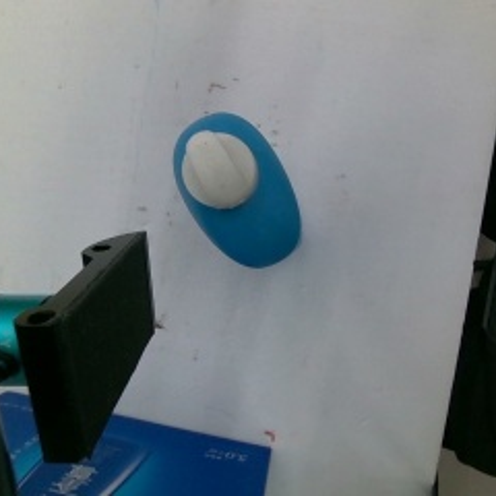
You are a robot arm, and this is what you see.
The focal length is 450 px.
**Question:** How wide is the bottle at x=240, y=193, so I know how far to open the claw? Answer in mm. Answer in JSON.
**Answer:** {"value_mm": 49}

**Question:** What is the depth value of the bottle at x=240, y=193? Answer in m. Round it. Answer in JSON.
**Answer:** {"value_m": 0.20}

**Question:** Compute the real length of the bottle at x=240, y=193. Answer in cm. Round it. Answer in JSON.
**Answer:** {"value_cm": 8}

